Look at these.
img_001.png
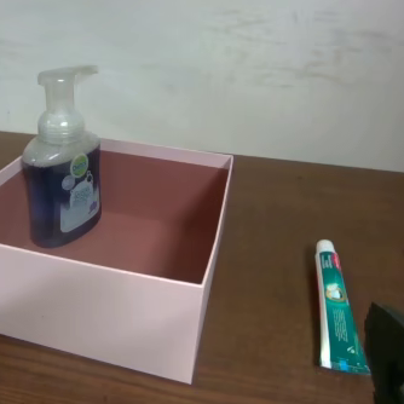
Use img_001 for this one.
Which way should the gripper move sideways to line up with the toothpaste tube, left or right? right
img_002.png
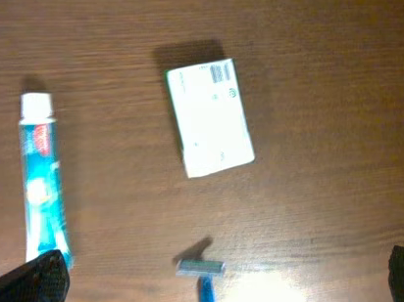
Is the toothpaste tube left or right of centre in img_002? left
